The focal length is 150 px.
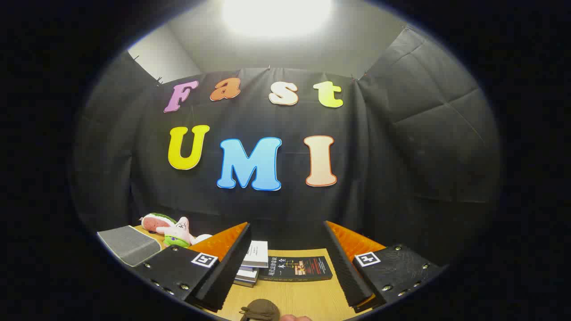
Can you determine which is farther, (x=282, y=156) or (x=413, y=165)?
(x=282, y=156)

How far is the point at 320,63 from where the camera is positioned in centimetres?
95.9

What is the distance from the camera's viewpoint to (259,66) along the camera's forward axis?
0.921m

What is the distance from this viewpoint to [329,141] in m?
0.828

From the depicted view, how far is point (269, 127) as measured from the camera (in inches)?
32.03

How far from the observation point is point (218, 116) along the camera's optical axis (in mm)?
806

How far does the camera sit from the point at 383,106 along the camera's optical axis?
677 millimetres

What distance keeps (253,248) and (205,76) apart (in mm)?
1411

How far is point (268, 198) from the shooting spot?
0.742 metres

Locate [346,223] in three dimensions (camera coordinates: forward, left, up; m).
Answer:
(0.764, -0.336, -0.390)

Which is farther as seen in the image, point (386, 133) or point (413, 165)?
point (386, 133)

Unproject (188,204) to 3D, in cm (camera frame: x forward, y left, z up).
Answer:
(68.7, 60.1, -25.8)

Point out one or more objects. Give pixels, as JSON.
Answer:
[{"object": "pale wooden desk", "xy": [290, 294]}]

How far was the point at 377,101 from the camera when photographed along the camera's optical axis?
72.7cm

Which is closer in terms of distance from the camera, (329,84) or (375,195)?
(375,195)

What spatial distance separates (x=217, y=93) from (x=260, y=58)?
563 millimetres

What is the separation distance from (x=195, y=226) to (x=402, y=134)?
50.29 inches

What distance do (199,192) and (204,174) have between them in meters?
0.124
